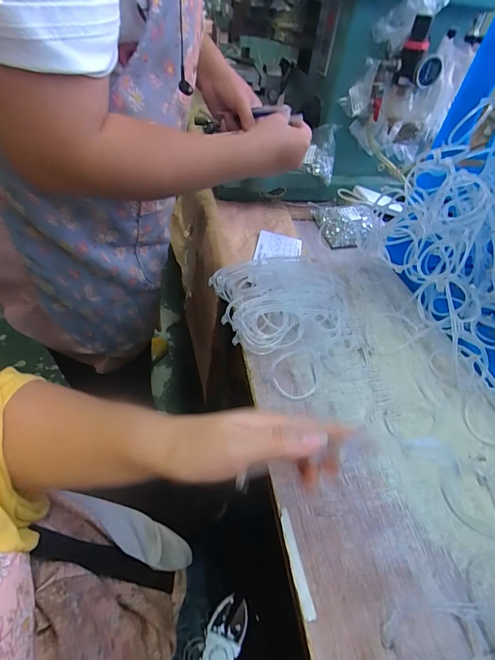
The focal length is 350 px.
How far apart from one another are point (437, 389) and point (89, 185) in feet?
1.469

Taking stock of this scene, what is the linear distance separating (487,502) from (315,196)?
0.562 m

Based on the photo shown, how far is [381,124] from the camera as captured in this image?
64.1cm

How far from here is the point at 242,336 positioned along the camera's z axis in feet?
1.412

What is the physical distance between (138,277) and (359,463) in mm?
429

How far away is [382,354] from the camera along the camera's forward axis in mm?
455

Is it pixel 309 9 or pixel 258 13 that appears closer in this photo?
pixel 258 13

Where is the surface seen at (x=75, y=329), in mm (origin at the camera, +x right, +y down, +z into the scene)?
(-286, -1, 589)

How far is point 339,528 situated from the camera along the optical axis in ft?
1.007

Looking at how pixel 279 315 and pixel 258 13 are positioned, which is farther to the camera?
pixel 258 13

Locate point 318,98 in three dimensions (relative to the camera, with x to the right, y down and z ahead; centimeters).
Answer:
(13.8, -44.9, 68.4)

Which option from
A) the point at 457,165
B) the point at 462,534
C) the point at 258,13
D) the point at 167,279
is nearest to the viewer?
the point at 462,534

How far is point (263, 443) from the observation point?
0.666ft

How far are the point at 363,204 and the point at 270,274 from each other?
0.989 feet

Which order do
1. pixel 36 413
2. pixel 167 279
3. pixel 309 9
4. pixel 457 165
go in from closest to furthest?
pixel 36 413 → pixel 457 165 → pixel 309 9 → pixel 167 279

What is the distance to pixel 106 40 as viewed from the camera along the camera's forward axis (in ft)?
0.886

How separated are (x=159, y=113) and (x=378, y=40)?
15.74 inches

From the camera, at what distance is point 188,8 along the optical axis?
354 mm

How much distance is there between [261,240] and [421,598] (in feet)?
1.614

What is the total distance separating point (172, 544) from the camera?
1.454 feet

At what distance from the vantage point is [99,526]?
1.259 ft

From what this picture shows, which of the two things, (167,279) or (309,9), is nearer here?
(309,9)

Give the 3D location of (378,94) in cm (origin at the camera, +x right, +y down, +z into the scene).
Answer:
(21.5, -38.7, 57.9)
